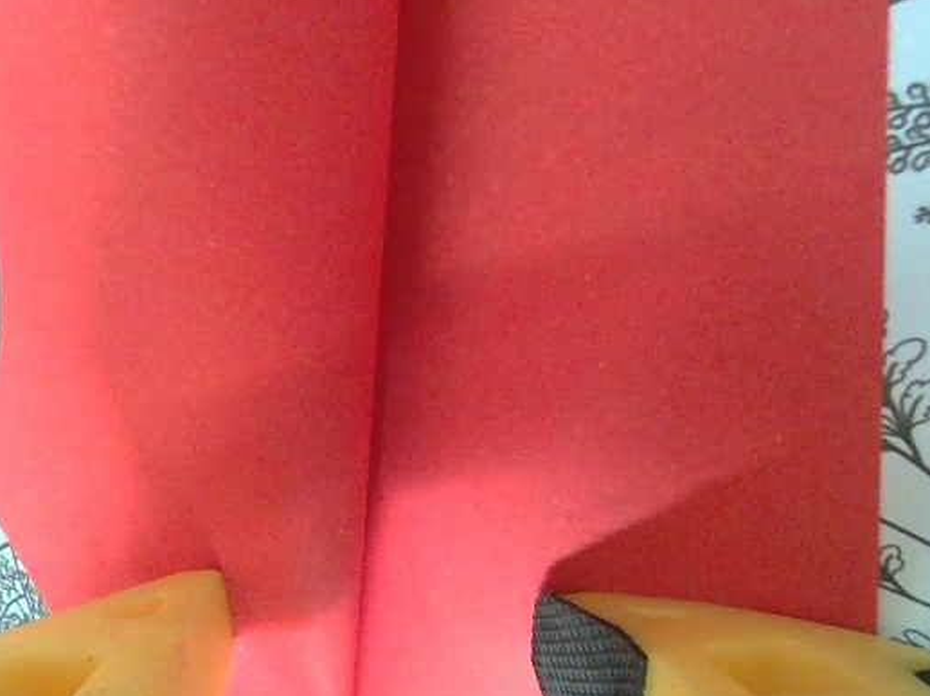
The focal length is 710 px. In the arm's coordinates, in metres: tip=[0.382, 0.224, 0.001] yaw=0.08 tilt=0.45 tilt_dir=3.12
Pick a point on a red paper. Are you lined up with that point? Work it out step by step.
Red paper: pixel (626, 376)
Going straight down, the gripper lands at: (411, 597)
Error right in the picture ≈ 0.024 m
Error up in the picture ≈ 0.039 m
Picture right, in the arm's axes = (cos(yaw), sin(yaw)) = (cos(0.08), sin(0.08)) = (0.997, 0.080)
Picture up, in the arm's axes = (-sin(yaw), cos(yaw)) = (-0.080, 0.997)
Move = error right * picture right + error up * picture up = 0.024 * (0.997, 0.080) + 0.039 * (-0.080, 0.997) = (0.021, 0.041) m
New position = tip + move = (0.382, 0.224) + (0.021, 0.041) = (0.403, 0.265) m
Length of the move = sqrt(0.021^2 + 0.041^2) = 0.046 m
Lined up (within 0.02 m)? 0.046 >= 0.02, so no
